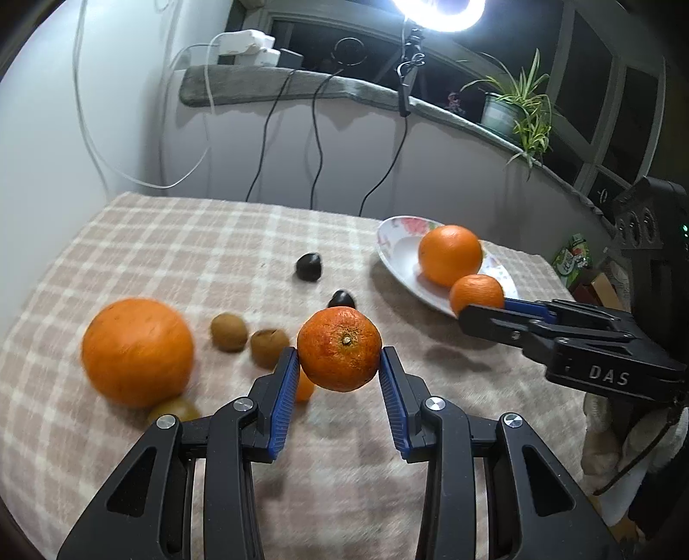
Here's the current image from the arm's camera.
> What's the camera's distance to the grey ledge at (302, 86) (metres)? No need to be exact.
0.36 m
> Which of these two is further from the camera: the potted plant at (517, 108), the reddish mandarin at (339, 349)?
the potted plant
> Check whether the distance from the camera to the point at (406, 283) exceeds 0.1 m.
yes
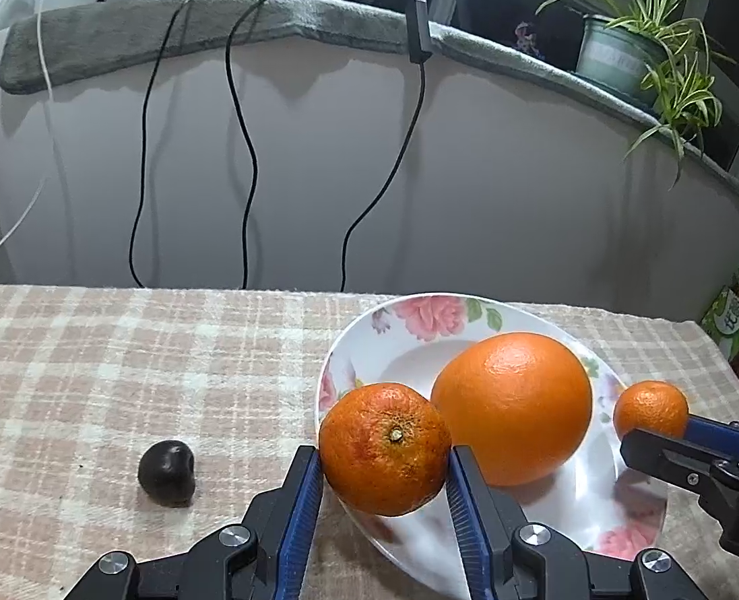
> What's the camera's distance to the floral plate at (393, 325) (metres)? No need to be exact.
0.21 m
> Which of these two is further from the camera: the reddish mandarin at (384, 448), the dark fruit at (168, 473)?
the dark fruit
> Check whether the distance from the camera to the point at (694, 388) exceeds 0.2 m.
yes
